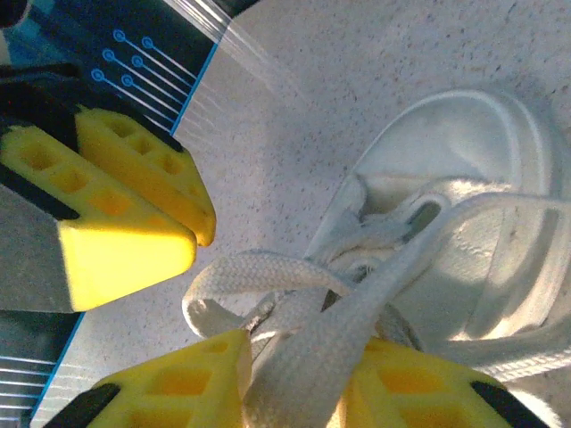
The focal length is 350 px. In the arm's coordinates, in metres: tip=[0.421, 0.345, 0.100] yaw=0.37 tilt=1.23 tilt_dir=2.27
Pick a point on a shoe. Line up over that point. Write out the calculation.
Shoe: pixel (478, 211)
Spot straight below the gripper: (292, 347)
Offset right in the image ~ 0.050 m
Offset up in the image ~ 0.037 m
Image right, in the arm's axes = (cos(yaw), sin(yaw)) = (cos(0.37), sin(0.37)) = (0.932, 0.362)
Image up, in the arm's axes = (-sin(yaw), cos(yaw)) = (-0.362, 0.932)
Move = offset right * image right + offset up * image up = 0.050 * (0.932, 0.362) + 0.037 * (-0.362, 0.932) = (0.033, 0.053) m
New position = tip + move = (0.421, 0.345) + (0.033, 0.053) = (0.454, 0.398) m
Distance to move = sqrt(0.033**2 + 0.053**2) = 0.062 m
Lined up to begin with (within 0.02 m)? 0.062 >= 0.02, so no
